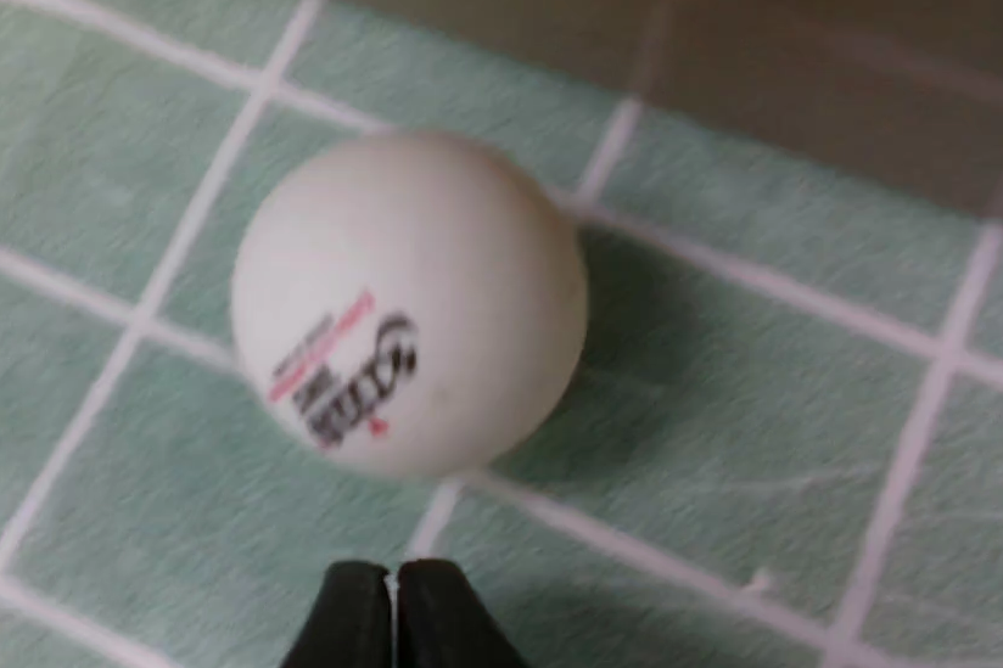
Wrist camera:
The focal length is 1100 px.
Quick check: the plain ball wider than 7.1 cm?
no
